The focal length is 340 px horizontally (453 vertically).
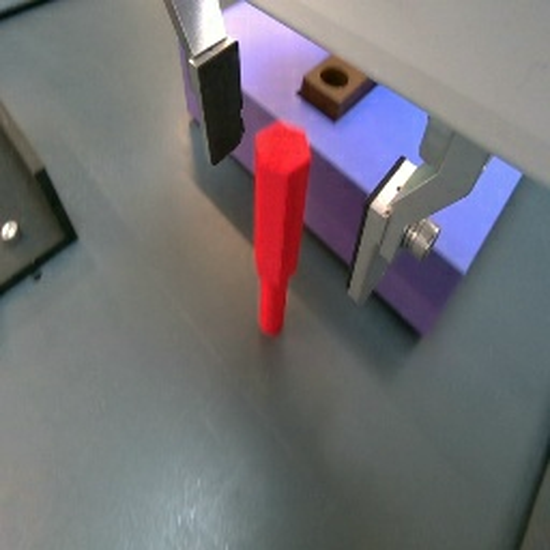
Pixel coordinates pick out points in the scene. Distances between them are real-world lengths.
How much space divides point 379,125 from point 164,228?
0.152 meters

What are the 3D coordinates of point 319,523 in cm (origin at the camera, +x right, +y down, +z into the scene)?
(2.4, 8.9, 16.0)

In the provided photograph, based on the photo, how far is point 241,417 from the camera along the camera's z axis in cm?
18.0

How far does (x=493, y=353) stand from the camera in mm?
203

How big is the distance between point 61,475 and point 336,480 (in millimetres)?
137

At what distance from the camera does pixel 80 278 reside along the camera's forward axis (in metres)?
0.215

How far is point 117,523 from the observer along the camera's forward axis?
0.512ft

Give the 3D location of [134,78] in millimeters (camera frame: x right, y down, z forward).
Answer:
(-127, -140, 315)

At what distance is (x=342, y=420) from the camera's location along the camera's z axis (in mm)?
182

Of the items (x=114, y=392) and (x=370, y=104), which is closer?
(x=114, y=392)

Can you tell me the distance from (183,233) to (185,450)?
11.0cm

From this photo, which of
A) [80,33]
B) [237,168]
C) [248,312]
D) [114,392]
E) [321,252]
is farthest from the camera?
[80,33]

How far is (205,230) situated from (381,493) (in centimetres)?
16.1

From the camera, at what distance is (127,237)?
0.756ft

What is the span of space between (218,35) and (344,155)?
0.290 feet

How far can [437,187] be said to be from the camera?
0.326ft

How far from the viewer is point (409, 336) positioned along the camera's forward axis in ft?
0.675

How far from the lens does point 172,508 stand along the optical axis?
0.525 feet

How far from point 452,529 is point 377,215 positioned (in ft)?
0.421

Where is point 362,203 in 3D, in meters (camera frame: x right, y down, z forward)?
(0.052, -0.030, 0.188)

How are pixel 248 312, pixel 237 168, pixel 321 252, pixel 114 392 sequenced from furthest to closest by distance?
pixel 237 168
pixel 321 252
pixel 248 312
pixel 114 392

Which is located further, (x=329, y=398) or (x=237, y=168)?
(x=237, y=168)
